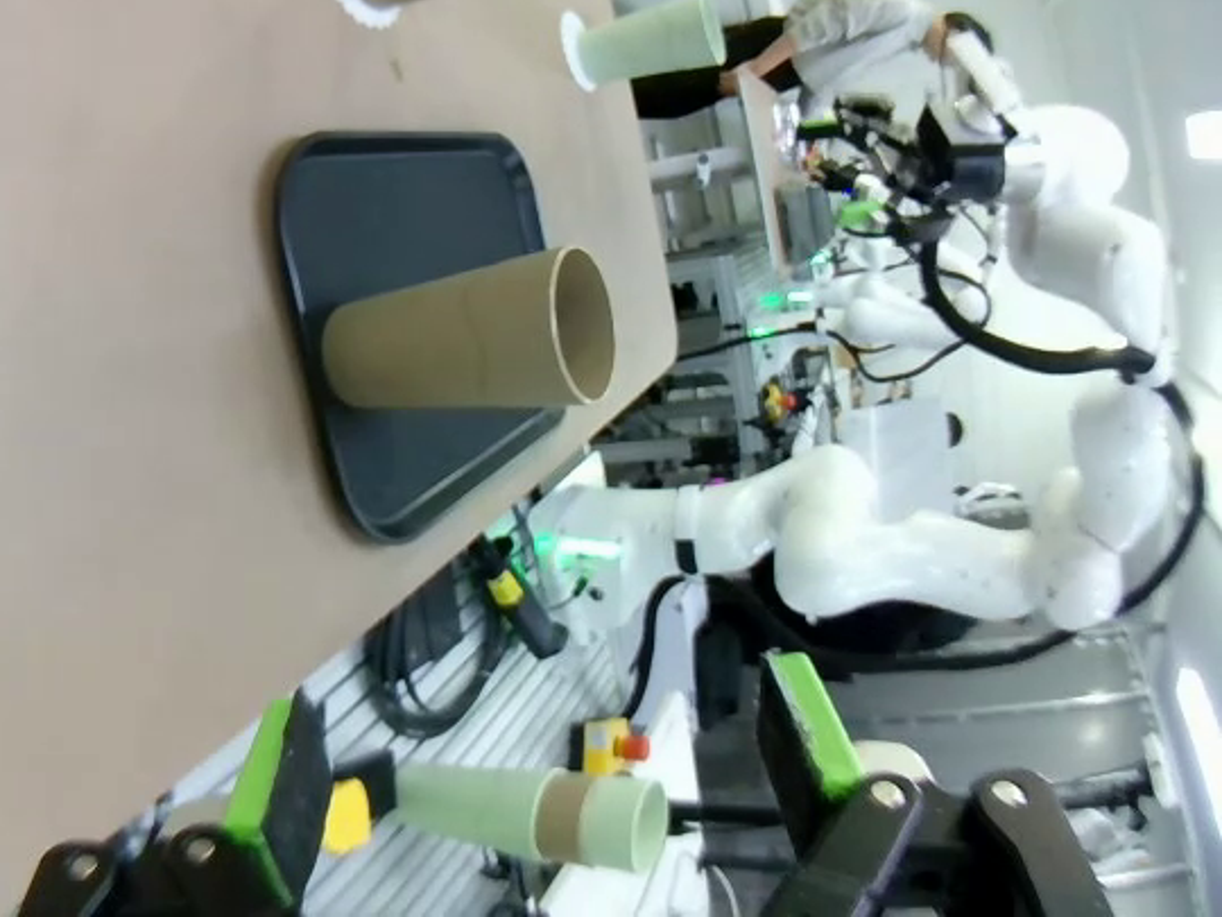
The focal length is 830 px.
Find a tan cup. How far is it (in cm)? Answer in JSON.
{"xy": [514, 333], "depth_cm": 40.6}
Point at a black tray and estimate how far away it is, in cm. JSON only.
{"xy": [379, 209], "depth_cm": 54.5}
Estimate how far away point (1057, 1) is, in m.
3.535
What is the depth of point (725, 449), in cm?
244.8
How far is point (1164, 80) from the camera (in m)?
2.637
